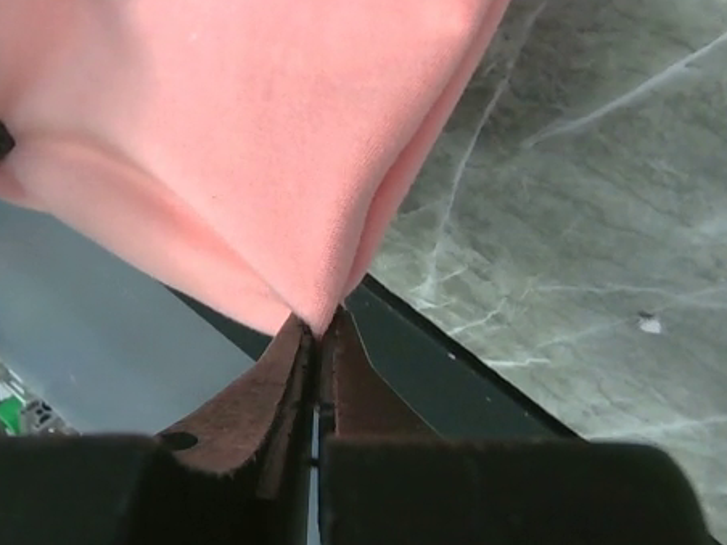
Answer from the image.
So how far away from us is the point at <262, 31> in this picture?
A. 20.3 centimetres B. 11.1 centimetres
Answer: A. 20.3 centimetres
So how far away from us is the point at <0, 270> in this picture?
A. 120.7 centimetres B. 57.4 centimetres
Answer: B. 57.4 centimetres
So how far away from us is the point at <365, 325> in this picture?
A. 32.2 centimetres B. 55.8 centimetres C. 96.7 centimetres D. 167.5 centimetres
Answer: A. 32.2 centimetres
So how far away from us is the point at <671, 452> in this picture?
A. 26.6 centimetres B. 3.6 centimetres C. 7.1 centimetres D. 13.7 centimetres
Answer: A. 26.6 centimetres
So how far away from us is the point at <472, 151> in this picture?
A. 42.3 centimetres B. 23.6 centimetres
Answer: B. 23.6 centimetres
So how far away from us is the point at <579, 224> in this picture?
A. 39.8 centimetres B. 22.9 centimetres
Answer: B. 22.9 centimetres
